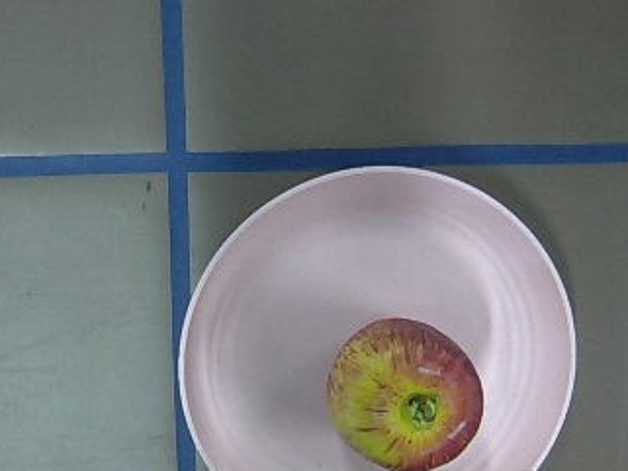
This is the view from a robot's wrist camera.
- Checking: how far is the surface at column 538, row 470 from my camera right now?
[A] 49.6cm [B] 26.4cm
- A
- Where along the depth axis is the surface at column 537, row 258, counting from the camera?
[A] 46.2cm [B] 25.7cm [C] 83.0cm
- A
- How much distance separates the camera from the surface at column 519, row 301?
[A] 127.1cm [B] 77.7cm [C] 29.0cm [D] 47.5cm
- D
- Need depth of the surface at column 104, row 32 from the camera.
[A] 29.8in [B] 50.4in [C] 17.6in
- C
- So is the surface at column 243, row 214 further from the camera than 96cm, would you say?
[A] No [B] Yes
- A
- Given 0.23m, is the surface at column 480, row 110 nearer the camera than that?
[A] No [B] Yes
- A
